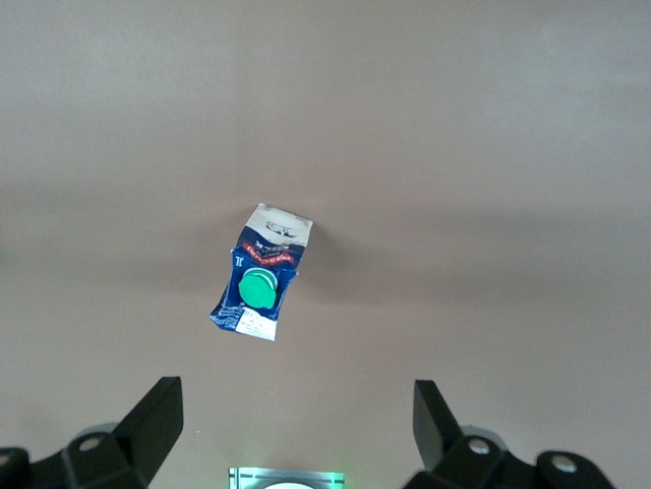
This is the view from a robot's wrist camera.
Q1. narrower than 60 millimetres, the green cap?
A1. yes

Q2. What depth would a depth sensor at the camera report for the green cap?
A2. 340 millimetres

